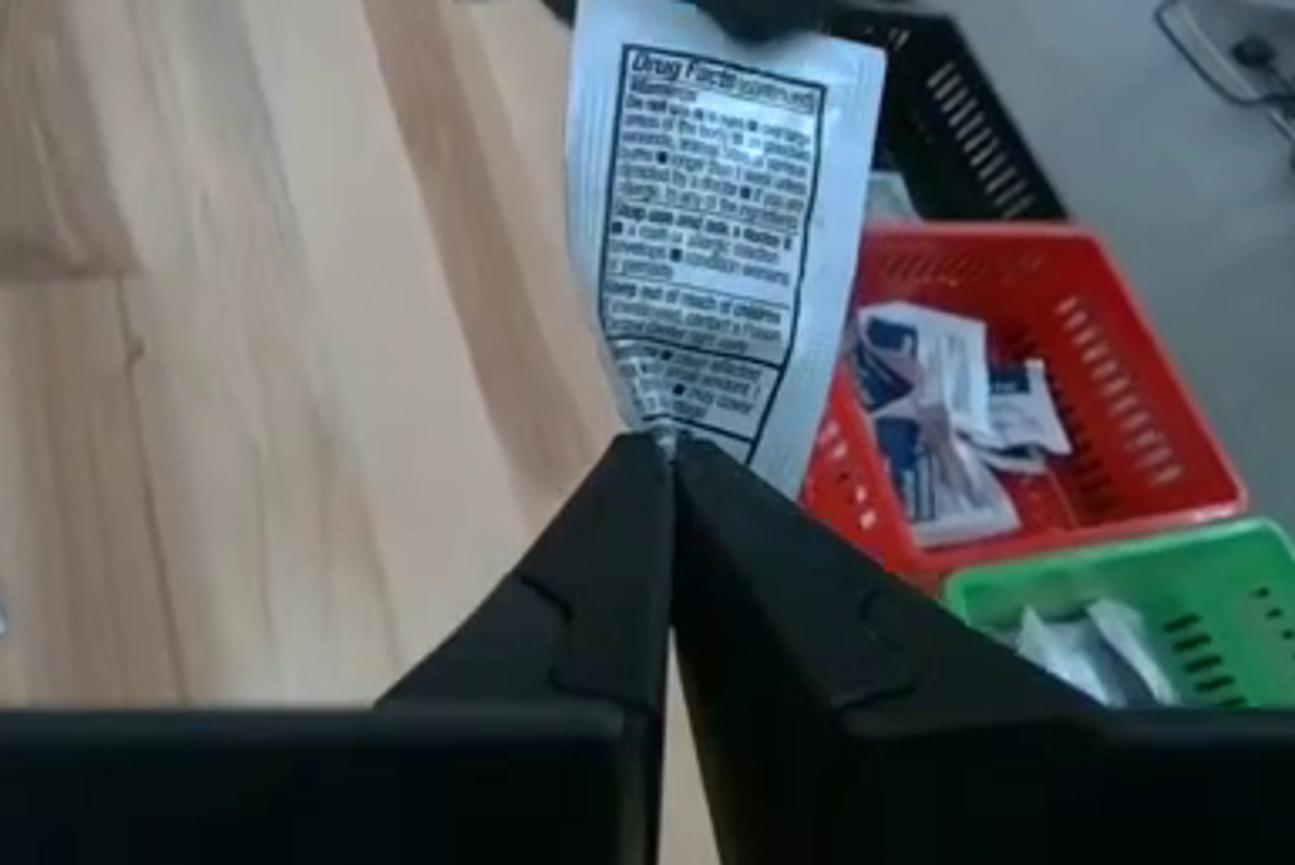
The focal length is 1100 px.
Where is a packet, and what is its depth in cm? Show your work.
Position in the image: (657, 395)
Endpoints: (571, 223), (854, 263)
Size in pixels = √((854 - 571)² + (263 - 223)²) = 286 px
True size ≈ 2.9 cm
Depth = focal length · true size / size in pixels = 1100 · 2.9 / 286 = 11.2 cm
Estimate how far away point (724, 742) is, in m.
0.08
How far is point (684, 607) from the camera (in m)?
0.09
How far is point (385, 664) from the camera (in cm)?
28.0
